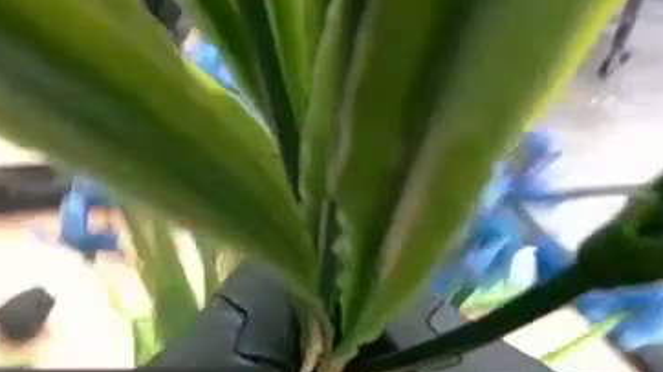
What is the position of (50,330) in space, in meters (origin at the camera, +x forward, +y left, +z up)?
(0.442, 0.218, -0.112)

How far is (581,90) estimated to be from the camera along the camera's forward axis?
11.868 feet

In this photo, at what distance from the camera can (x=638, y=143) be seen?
3.082 metres

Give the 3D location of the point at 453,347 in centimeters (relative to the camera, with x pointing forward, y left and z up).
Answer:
(6.6, -1.3, -1.7)

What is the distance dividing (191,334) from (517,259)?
0.520 feet

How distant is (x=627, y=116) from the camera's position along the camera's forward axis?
337.1 centimetres

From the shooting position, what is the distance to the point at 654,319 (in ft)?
0.734

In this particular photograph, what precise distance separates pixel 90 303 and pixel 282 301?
45.1cm

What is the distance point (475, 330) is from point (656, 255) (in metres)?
0.022

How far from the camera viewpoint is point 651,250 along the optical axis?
0.071 meters

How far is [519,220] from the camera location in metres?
0.204

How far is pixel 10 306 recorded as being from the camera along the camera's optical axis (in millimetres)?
442

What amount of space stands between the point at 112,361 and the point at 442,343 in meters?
0.419

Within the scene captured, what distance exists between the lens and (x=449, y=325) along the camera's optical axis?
7.1cm

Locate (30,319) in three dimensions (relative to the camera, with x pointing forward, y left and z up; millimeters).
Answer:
(436, 231, -103)

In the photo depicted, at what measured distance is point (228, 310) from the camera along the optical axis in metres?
0.070

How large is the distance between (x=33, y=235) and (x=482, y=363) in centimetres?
55.3

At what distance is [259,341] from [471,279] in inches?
5.82
